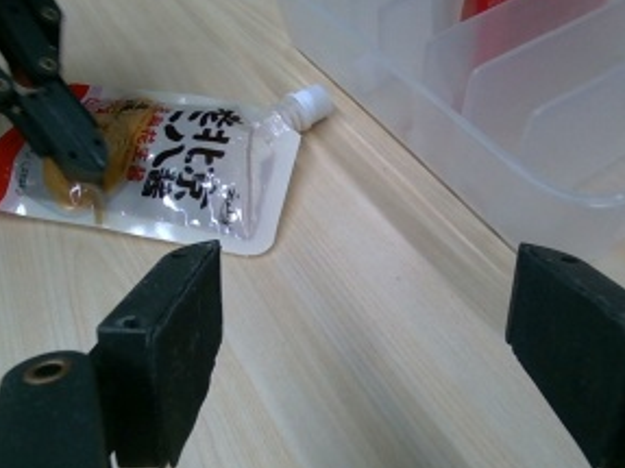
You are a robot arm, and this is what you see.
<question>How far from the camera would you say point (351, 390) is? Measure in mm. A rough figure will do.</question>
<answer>approximately 165 millimeters</answer>
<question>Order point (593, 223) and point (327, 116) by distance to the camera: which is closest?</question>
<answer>point (593, 223)</answer>
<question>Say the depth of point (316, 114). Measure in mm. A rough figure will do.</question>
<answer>approximately 240 millimeters</answer>
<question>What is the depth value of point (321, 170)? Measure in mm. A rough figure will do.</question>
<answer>approximately 226 millimeters</answer>
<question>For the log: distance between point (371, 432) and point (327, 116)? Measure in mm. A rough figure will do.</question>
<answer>approximately 157 millimeters</answer>
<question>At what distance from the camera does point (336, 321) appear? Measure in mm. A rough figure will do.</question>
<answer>approximately 181 millimeters</answer>
